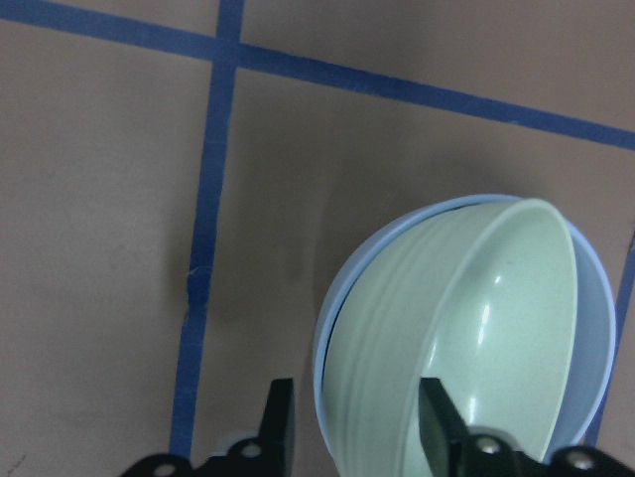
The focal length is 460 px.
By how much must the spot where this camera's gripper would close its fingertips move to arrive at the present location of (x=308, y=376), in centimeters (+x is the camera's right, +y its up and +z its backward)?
(-1.8, -0.9, -6.5)

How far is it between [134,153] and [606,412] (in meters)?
0.30

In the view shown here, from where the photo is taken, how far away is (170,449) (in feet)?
0.70

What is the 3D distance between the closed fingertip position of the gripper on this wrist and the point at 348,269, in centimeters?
4.9

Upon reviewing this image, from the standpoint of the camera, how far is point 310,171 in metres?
0.21

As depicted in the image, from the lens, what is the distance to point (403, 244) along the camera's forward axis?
0.17 m

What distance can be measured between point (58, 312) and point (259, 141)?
111 millimetres

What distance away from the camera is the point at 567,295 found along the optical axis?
20.5 centimetres

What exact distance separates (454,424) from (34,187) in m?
0.17

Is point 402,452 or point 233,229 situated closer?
point 402,452

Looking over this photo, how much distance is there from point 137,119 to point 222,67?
41mm

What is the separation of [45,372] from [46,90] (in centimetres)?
11.5

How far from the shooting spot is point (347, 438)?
15.6cm

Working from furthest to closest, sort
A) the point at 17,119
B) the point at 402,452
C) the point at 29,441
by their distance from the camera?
the point at 29,441 → the point at 17,119 → the point at 402,452

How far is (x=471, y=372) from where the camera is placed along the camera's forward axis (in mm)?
229

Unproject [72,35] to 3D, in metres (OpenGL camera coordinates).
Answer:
(-0.096, 0.079, -0.177)

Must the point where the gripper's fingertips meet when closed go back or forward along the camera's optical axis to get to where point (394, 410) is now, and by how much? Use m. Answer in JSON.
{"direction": "back", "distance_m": 0.018}

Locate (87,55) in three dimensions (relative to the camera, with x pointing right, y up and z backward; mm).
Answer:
(-91, 72, -179)

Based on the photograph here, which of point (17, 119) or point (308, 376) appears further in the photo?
point (308, 376)

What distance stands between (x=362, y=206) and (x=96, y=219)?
4.56 inches

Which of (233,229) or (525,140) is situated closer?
(233,229)

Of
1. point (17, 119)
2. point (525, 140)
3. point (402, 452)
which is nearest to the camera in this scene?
point (402, 452)

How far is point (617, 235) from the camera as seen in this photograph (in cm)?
26.2

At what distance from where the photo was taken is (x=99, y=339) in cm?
19.8

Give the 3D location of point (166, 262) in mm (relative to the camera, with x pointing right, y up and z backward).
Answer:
(-67, -10, -200)

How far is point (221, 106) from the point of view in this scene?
195 mm

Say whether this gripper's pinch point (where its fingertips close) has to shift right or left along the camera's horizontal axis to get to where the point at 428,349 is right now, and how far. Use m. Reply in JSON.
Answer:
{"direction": "right", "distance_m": 0.021}
